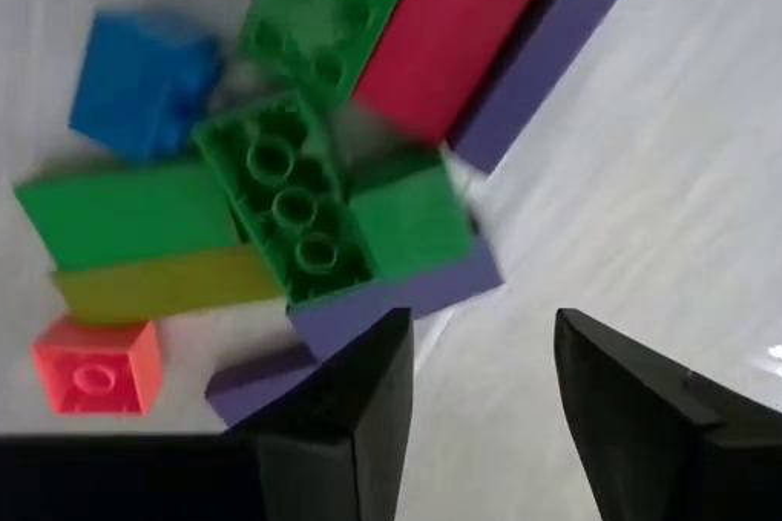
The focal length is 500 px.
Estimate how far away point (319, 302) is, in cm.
16.8
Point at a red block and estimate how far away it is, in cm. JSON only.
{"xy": [457, 13], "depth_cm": 13.0}
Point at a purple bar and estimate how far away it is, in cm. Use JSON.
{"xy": [563, 17], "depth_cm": 12.5}
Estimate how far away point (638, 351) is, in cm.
8.2
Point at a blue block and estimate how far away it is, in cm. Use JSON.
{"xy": [151, 71], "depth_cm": 11.7}
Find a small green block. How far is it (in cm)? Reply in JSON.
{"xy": [407, 207], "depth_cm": 14.2}
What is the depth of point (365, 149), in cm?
16.2
